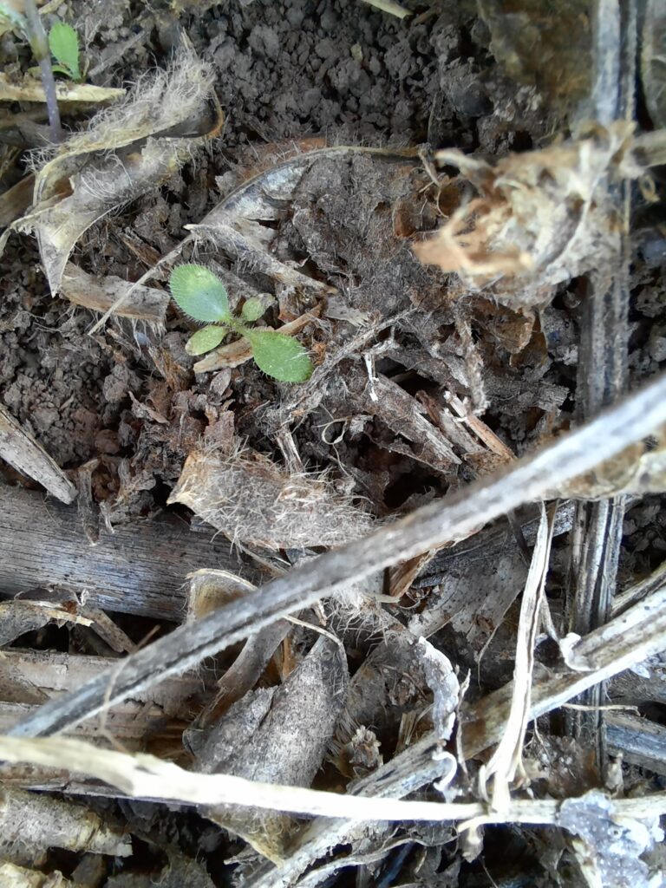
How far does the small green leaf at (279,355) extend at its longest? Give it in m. 0.014
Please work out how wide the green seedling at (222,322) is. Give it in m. 0.013
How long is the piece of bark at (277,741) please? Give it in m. 0.037
